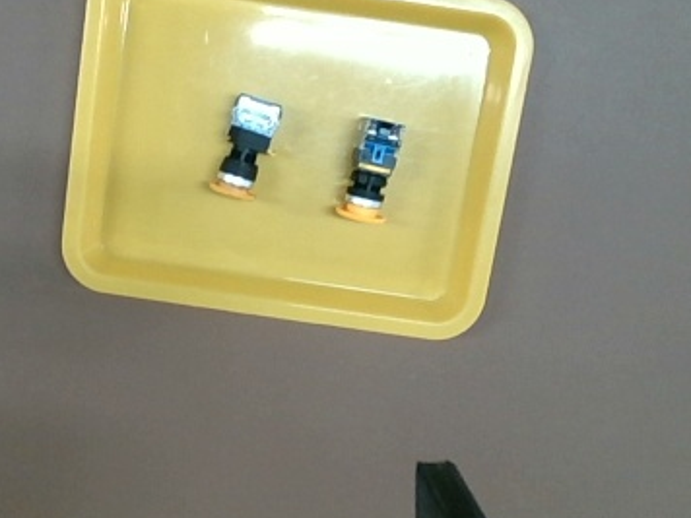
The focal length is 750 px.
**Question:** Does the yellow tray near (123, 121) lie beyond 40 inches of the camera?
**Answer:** No

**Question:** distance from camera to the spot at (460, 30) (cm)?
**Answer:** 58.2 centimeters

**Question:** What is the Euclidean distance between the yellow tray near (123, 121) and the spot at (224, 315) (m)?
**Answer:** 0.177 meters

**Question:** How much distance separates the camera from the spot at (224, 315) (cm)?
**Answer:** 61.4 centimeters

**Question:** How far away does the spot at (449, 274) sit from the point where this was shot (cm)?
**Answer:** 62.5 centimeters

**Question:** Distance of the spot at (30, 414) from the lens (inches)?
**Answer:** 24.3 inches

